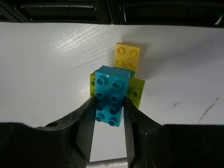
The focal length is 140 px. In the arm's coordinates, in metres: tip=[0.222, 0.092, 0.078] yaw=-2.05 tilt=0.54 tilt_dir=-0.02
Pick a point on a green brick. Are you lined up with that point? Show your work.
Green brick: pixel (135, 91)
Going straight down, the gripper lands at: (109, 100)
Offset right in the image ≈ 0.025 m
Offset up in the image ≈ 0.005 m
Image right, in the arm's axes = (cos(yaw), sin(yaw)) = (cos(-2.05), sin(-2.05)) = (-0.461, -0.887)
Image up, in the arm's axes = (-sin(yaw), cos(yaw)) = (0.887, -0.461)
Move = offset right × image right + offset up × image up = 0.025 × (-0.461, -0.887) + 0.005 × (0.887, -0.461) = (-0.007, -0.024) m
New position = tip + move = (0.222, 0.092) + (-0.007, -0.024) = (0.215, 0.068) m
Distance to move = √((-0.007)² + (-0.024)²) = 0.025 m
Lined up (within 0.02 m)? 0.025 ≥ 0.02, so no
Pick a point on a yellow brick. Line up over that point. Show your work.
Yellow brick: pixel (127, 56)
Going straight down, the gripper lands at: (109, 100)
Offset right in the image ≈ 0.010 m
Offset up in the image ≈ 0.039 m
Image right, in the arm's axes = (cos(yaw), sin(yaw)) = (cos(-2.05), sin(-2.05)) = (-0.461, -0.887)
Image up, in the arm's axes = (-sin(yaw), cos(yaw)) = (0.887, -0.461)
Move = offset right × image right + offset up × image up = 0.010 × (-0.461, -0.887) + 0.039 × (0.887, -0.461) = (0.030, -0.027) m
New position = tip + move = (0.222, 0.092) + (0.030, -0.027) = (0.252, 0.065) m
Distance to move = √(0.030² + (-0.027)²) = 0.040 m
Already lined up (within 0.02 m)? 0.040 ≥ 0.02, so no
